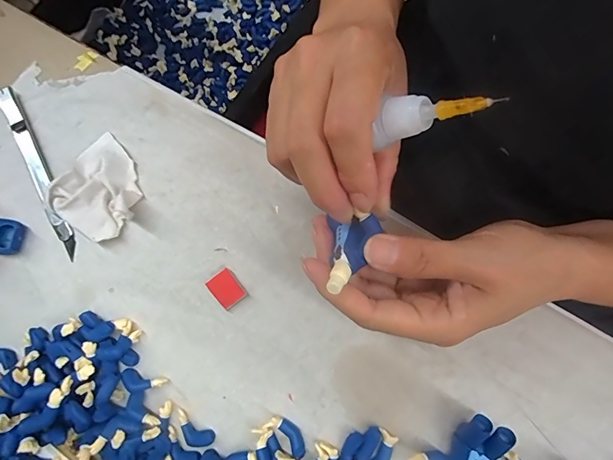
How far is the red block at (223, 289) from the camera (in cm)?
25.4
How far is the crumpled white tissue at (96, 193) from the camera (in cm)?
26.4
